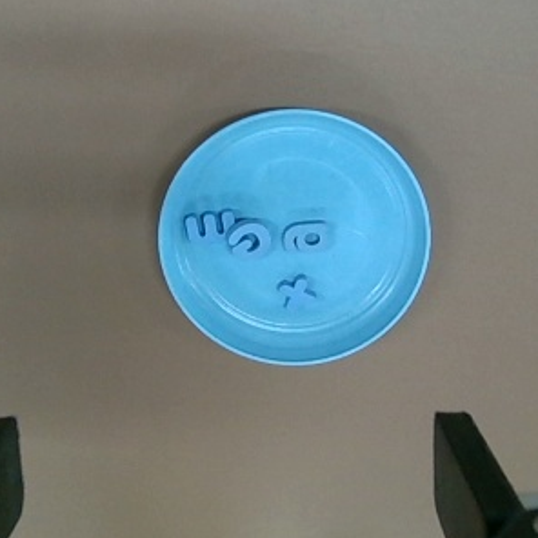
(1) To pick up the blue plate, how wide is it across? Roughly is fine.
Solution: 20 centimetres
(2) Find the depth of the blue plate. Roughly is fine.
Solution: 53 centimetres
